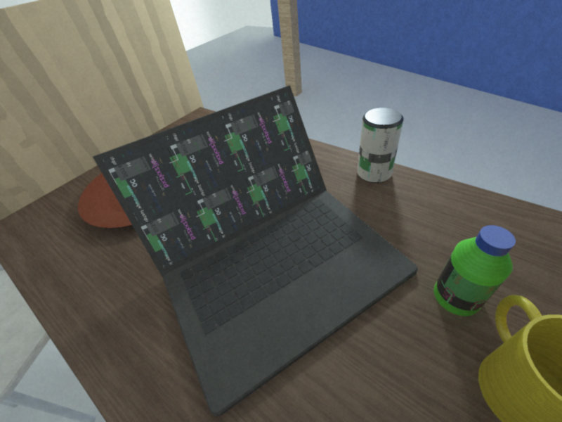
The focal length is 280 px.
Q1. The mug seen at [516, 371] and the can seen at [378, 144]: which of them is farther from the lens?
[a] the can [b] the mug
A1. [a] the can

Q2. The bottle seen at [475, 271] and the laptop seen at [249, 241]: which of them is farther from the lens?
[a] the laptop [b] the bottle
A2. [a] the laptop

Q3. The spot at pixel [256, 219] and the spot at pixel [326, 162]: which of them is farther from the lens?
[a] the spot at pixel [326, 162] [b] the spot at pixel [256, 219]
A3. [a] the spot at pixel [326, 162]

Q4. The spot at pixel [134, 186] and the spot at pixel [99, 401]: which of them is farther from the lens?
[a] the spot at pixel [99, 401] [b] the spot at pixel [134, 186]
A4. [b] the spot at pixel [134, 186]

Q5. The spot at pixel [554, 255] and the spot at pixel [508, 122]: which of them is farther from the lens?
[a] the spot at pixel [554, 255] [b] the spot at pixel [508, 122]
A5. [b] the spot at pixel [508, 122]

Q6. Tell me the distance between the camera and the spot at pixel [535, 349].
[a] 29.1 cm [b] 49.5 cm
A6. [a] 29.1 cm

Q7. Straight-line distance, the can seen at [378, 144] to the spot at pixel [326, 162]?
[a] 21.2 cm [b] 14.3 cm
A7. [b] 14.3 cm

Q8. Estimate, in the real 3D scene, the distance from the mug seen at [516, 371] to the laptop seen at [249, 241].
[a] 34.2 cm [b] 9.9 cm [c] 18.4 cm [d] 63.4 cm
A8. [a] 34.2 cm

